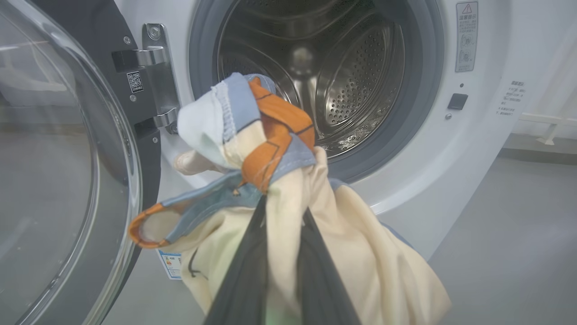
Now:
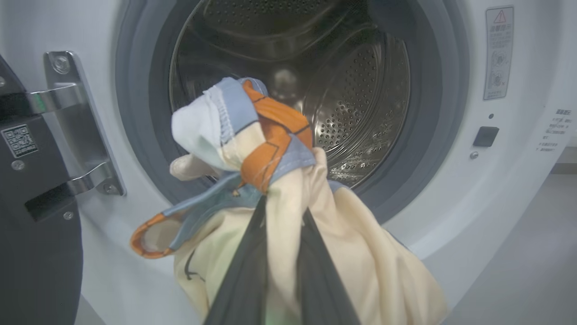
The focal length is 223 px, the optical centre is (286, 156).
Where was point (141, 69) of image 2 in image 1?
[209, 39]
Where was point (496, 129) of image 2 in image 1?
[466, 95]
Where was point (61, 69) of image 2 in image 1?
[153, 36]
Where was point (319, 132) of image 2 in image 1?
[330, 107]
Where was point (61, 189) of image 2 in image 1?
[150, 121]
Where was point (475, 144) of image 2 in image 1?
[449, 107]
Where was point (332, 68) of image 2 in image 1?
[344, 48]
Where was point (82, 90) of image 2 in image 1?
[166, 52]
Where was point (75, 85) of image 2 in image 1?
[162, 48]
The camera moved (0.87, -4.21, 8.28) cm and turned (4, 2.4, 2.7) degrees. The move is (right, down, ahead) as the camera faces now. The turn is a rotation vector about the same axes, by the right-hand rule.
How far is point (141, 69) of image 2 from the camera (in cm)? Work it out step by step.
Same point in image 1: (209, 39)
Lens distortion: small
Corrected for the turn = (209, 39) rotated by (-4, -2.4, -2.7) degrees = (196, 60)
Disparity in x = 196 - 141 = 55 px
Pixels from centre = 196 - 286 = -90 px
Depth = (focal length * move right - pixels from centre * move ahead) / disparity = (223 * 0.87 - (-90) * 8.28) / 55 = (194.01 - (-745.2)) / 55 = 939.21 / 55 = 17.1 cm
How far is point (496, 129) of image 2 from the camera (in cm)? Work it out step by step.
Same point in image 1: (466, 95)
Lens distortion: too large to triangulate
Depth by eye ~ 21.7 cm
